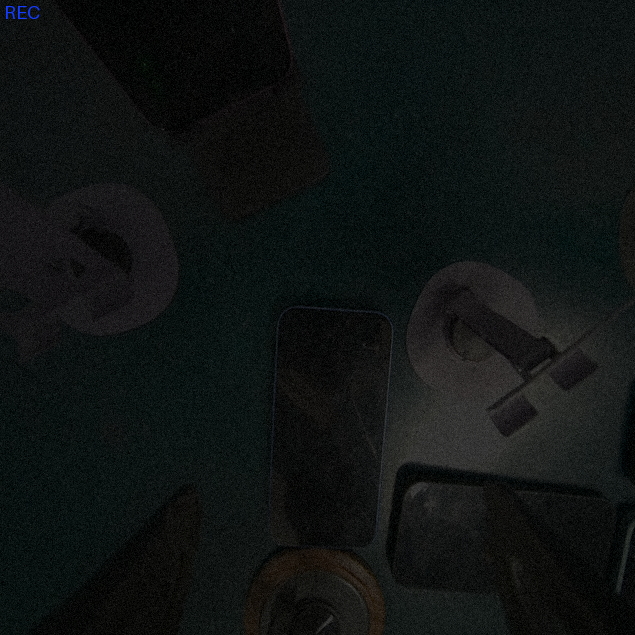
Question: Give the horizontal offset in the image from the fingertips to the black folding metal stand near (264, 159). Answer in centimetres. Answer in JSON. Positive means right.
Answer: {"right_cm": -4.4}

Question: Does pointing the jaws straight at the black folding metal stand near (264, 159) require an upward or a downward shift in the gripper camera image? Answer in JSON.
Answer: {"answer": "up"}

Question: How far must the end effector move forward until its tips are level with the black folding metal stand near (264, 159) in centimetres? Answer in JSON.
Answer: {"answer_cm": 16.7}

